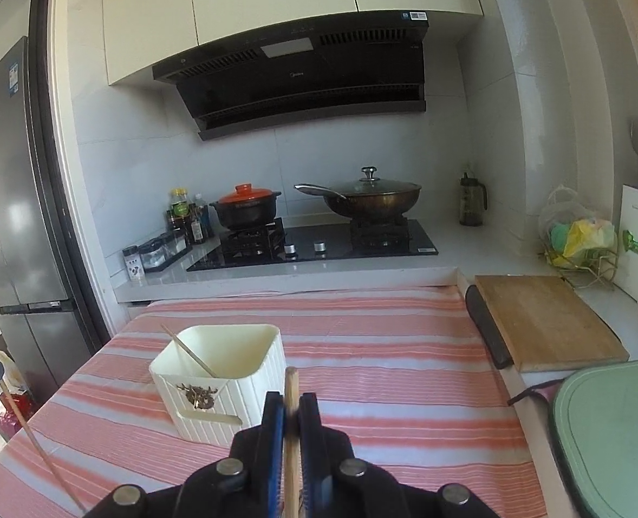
Question: What's the camera's distance to pixel x=248, y=143 (cm)? Just the number.
Answer: 130.8

Question: Farther one, pixel x=153, y=113 or pixel x=509, y=322?
Answer: pixel x=153, y=113

Question: Work out how much farther pixel x=450, y=125 lies from the camera than pixel x=444, y=418 does. Measure in cm. Just the number.
Answer: 77.7

Question: Now determine: pixel x=565, y=301 or pixel x=440, y=395, which is farther from the camera?
Answer: pixel x=565, y=301

